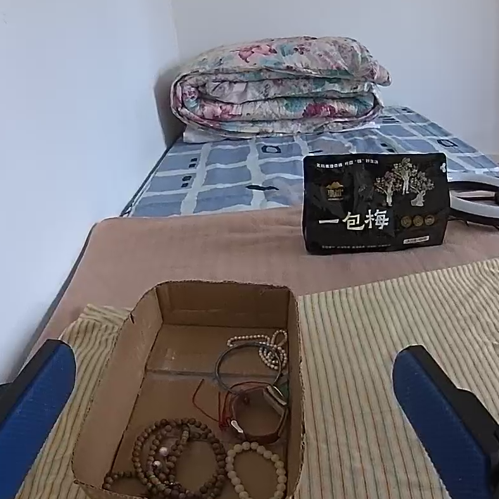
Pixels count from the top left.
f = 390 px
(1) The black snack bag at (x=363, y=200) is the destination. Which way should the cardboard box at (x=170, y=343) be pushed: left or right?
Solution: Right.
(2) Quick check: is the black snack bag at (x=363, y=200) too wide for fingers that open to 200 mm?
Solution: No.
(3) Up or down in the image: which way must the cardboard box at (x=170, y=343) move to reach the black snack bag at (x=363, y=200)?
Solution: Up.
